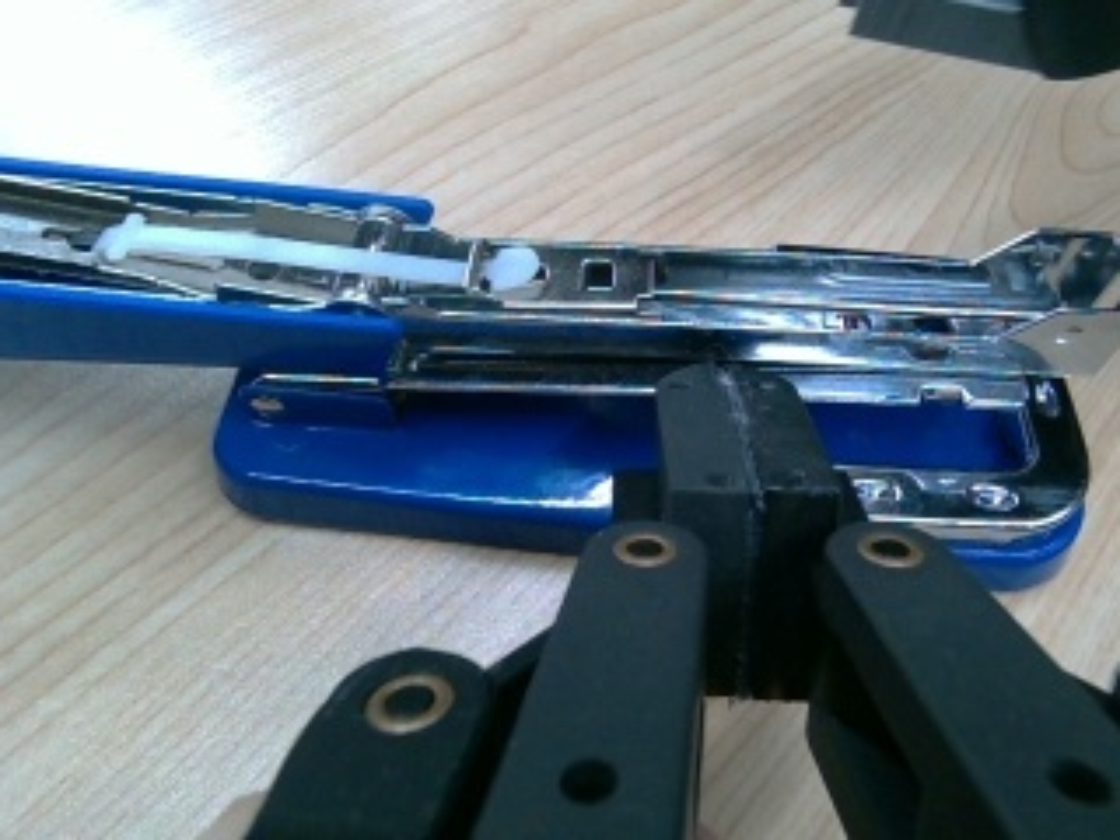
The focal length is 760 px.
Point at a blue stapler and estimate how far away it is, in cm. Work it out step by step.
Location: (449, 358)
Edges: (502, 544), (524, 243)
Span in pixels = sqrt((524 - 502)**2 + (544 - 243)**2) = 302 px
True span ~ 4.3 cm
Distance from the camera = focal length * true span / span in pixels = 760 * 4.3 / 302 = 10.8 cm
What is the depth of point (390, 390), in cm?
10.8
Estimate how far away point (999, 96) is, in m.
0.197
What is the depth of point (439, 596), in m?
0.111
